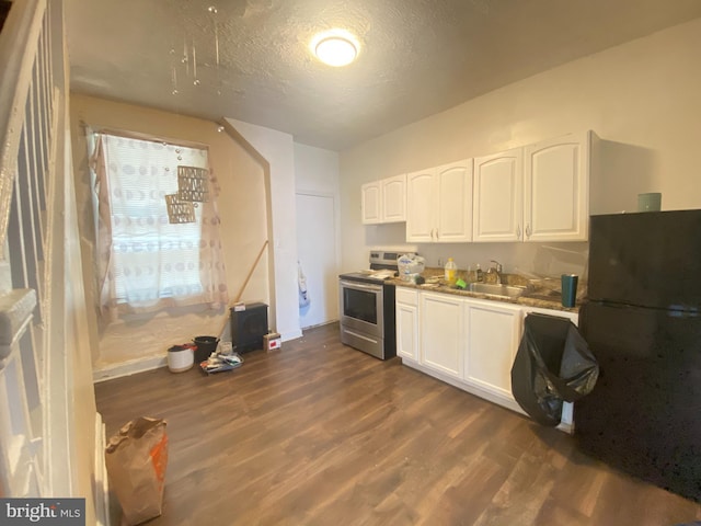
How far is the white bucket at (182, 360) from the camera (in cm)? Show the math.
Endpoints: (180, 344), (180, 372)
Physical span: about 28.2 cm
Span in pixels = 372 - 344 = 28 px
Focal length: about 290 px
Depth = focal length * physical span / span in pixels = 290 * 28.2 / 28 = 292.1 cm
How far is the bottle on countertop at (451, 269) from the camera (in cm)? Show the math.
Endpoints: (450, 257), (450, 284)
Physical span: about 27.5 cm
Span in pixels = 284 - 257 = 27 px
Depth = focal length * physical span / span in pixels = 290 * 27.5 / 27 = 295.4 cm
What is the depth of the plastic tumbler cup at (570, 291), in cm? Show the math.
Endpoints: (570, 274), (567, 308)
Physical span: about 22.2 cm
Span in pixels = sqrt((570 - 567)^2 + (308 - 274)^2) = 34 px
Depth = focal length * physical span / span in pixels = 290 * 22.2 / 34 = 189.4 cm
